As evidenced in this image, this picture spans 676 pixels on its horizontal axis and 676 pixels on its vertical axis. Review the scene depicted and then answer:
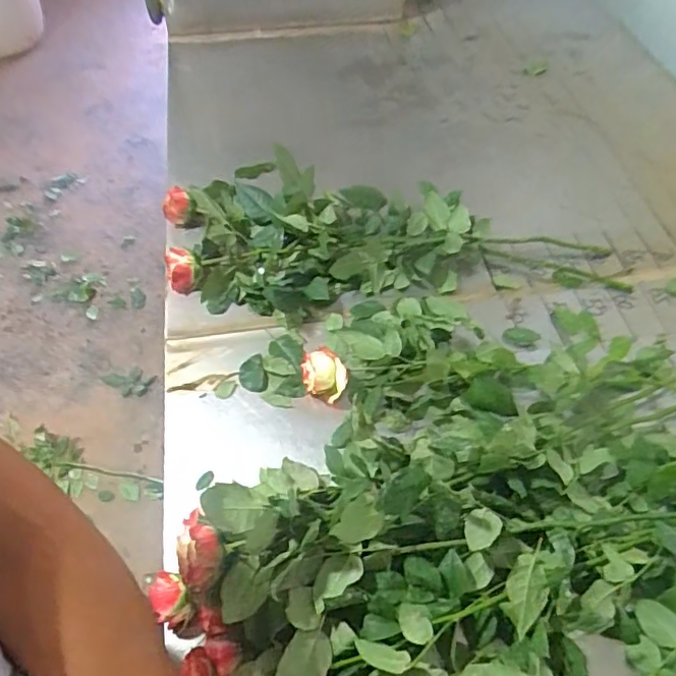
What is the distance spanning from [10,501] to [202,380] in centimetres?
38.0

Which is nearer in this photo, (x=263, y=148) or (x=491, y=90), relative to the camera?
(x=491, y=90)

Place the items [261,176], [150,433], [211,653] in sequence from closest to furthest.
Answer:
[211,653] → [261,176] → [150,433]

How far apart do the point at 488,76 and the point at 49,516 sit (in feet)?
3.486

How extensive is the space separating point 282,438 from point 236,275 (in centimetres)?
23.0

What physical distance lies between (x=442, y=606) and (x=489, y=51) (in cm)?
104.4

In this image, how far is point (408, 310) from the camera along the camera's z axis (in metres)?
0.744

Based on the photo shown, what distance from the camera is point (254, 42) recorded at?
3.826 feet

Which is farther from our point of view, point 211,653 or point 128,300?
point 128,300

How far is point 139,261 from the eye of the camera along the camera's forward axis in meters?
1.786

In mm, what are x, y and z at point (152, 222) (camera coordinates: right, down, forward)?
(-591, -367, 1817)

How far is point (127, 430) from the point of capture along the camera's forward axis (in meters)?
1.416

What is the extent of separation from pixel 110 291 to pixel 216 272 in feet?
3.362

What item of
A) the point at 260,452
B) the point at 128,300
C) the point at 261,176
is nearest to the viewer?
the point at 260,452

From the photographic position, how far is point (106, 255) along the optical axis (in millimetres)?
1762

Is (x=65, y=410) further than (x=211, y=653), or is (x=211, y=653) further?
(x=65, y=410)

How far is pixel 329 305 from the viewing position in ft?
2.465

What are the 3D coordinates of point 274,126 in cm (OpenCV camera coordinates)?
(-15.8, -52.3, 141.6)

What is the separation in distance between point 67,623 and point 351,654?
0.812 feet

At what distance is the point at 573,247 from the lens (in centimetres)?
81.8

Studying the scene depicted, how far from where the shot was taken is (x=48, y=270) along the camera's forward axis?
1.670 meters

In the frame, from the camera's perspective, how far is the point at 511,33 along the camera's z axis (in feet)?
3.724

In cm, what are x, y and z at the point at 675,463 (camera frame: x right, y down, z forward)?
(35.8, 13.3, 60.6)
